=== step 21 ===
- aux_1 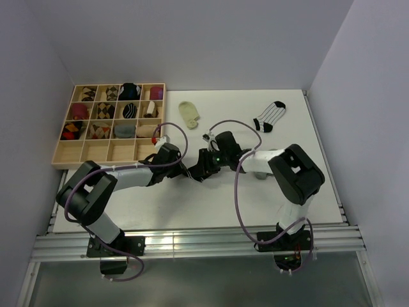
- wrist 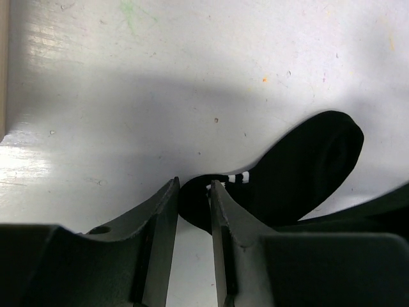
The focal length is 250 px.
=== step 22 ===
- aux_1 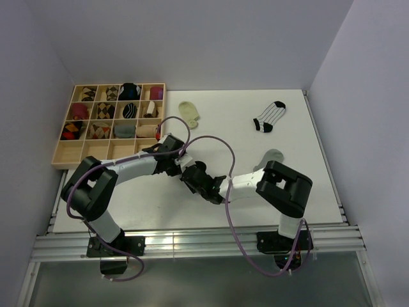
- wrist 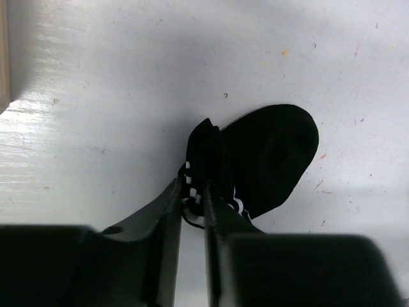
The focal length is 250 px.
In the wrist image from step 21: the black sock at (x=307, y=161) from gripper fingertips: 0.10 meters
